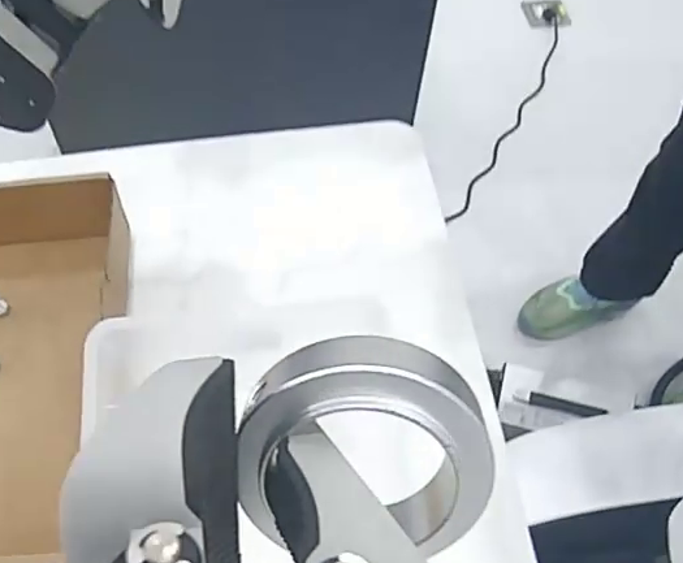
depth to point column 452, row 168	66 in
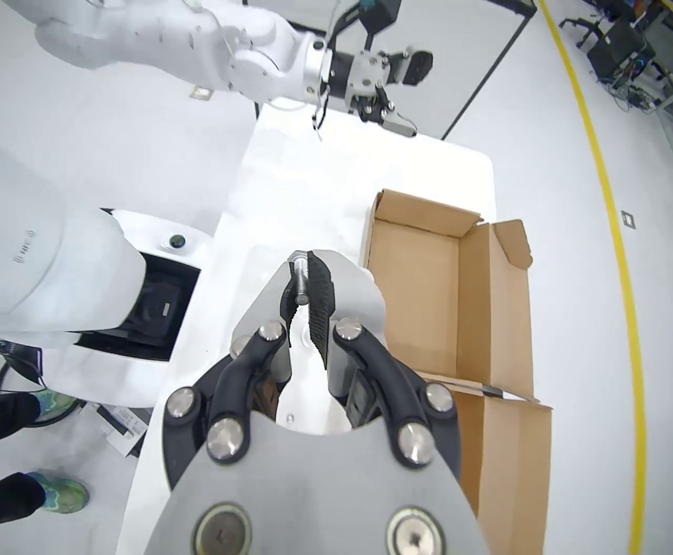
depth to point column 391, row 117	13 in
